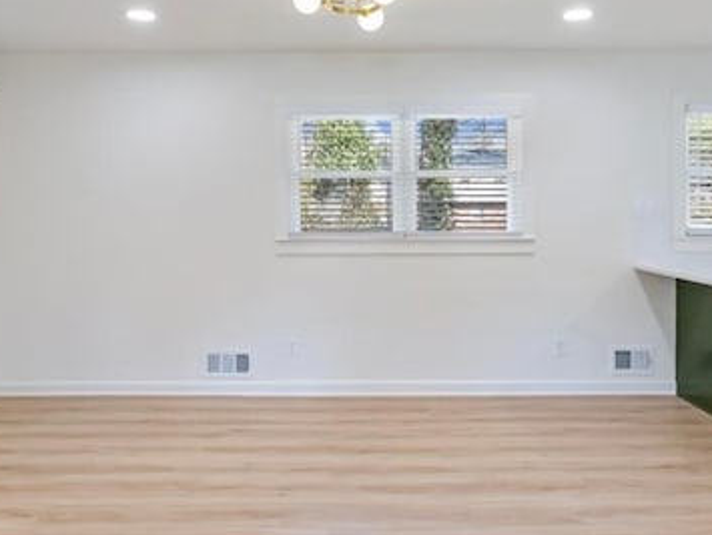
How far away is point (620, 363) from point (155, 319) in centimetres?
341

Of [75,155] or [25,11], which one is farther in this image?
[75,155]

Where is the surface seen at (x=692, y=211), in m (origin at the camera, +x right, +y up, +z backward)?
(2.47, 0.42, -4.65)

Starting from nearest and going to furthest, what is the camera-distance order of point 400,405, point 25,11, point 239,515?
point 239,515 → point 25,11 → point 400,405

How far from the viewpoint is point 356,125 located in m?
4.66

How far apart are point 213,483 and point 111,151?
261 centimetres

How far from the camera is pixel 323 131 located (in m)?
4.67

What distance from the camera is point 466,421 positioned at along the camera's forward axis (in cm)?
415

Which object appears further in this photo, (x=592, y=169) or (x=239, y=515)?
(x=592, y=169)

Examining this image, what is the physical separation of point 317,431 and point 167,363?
1.42 meters

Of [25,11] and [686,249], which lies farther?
[686,249]

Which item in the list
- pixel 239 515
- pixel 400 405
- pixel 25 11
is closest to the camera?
pixel 239 515

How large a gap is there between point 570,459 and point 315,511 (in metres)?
1.45

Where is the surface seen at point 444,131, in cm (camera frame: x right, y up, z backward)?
(65, 102, -465)

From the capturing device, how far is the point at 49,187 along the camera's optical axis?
4644mm

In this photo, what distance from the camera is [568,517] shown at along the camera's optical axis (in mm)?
2829

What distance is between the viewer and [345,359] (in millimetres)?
4737

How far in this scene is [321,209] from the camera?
15.5 feet

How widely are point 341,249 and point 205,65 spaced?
66.2 inches

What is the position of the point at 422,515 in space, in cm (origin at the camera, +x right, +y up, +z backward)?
(29, -107, -286)

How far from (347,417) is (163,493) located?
1.43m

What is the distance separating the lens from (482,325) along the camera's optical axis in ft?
15.4

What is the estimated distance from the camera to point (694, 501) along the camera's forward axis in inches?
117
